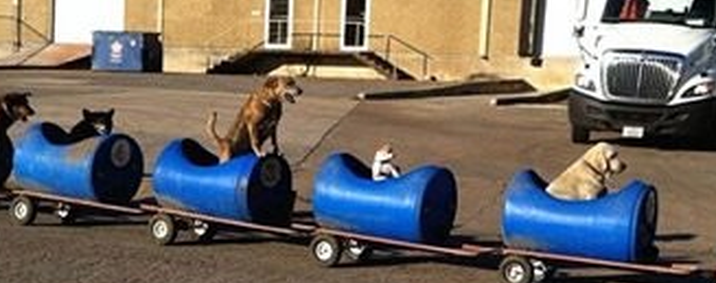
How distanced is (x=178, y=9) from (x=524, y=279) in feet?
124

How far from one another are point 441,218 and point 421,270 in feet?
1.36

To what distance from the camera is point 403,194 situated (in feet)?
27.5

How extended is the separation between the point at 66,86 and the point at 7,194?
19100 mm

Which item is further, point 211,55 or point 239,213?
point 211,55

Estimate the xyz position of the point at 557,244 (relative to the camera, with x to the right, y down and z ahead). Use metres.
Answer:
(1.35, 0.70, 7.83)

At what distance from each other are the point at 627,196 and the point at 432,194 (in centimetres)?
149

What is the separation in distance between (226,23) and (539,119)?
2213 cm

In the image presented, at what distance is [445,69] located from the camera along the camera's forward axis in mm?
40369

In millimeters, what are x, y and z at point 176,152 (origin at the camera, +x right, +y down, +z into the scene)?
(-1469, 92, 9675)

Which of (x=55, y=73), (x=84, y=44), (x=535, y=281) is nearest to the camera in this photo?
(x=535, y=281)

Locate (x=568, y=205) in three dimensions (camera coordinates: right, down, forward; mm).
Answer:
(1428, 431, 7841)

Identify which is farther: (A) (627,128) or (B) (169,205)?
(A) (627,128)

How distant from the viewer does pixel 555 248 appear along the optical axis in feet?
25.7

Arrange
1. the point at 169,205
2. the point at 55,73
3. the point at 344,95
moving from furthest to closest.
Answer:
the point at 55,73
the point at 344,95
the point at 169,205

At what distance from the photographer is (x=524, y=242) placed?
7.98 metres

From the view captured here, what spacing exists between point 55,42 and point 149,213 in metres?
38.7

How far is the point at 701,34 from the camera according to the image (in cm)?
1882

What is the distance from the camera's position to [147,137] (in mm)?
17774

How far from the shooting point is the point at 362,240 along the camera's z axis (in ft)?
28.2

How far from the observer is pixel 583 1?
800 inches

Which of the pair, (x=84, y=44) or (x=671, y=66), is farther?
(x=84, y=44)

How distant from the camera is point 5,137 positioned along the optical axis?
11.1 metres
